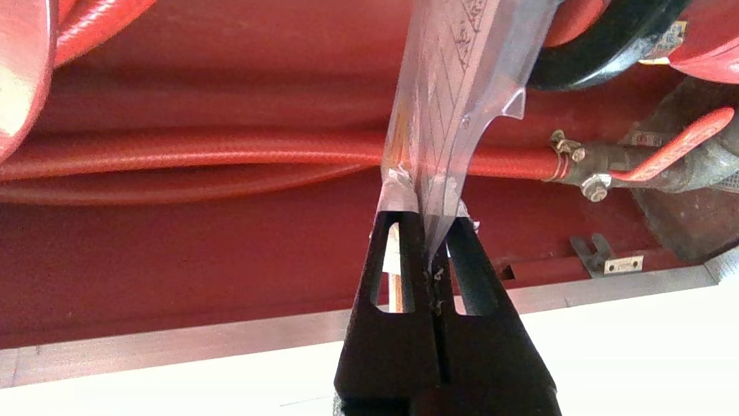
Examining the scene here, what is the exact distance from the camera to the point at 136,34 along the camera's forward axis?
0.242 metres

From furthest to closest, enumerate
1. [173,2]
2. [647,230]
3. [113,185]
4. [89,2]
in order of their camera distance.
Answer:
[647,230], [113,185], [173,2], [89,2]

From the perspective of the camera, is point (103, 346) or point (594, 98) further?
point (594, 98)

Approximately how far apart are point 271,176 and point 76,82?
13.6 cm

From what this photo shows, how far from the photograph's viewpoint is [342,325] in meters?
0.268

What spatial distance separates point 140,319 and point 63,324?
42 mm

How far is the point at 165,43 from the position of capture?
248mm

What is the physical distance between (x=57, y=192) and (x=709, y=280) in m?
0.529

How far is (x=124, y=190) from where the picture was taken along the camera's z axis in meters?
0.304

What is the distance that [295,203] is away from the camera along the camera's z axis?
1.098 ft

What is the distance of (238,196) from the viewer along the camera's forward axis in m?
0.327

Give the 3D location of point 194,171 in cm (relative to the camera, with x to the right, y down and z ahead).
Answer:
(-13.2, -2.8, 31.7)

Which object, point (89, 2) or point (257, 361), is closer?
point (89, 2)

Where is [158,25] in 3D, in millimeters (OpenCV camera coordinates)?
(-121, -105, 240)

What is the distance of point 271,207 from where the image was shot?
32.8 cm

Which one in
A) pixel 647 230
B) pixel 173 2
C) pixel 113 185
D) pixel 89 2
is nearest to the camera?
pixel 89 2

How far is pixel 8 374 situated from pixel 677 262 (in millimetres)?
501

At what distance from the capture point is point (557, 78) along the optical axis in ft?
0.555

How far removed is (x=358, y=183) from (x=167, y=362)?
0.192 meters

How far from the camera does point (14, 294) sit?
0.259 m

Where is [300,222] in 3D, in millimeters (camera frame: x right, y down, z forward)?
(-53, 11, 326)

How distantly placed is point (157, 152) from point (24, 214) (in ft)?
0.385
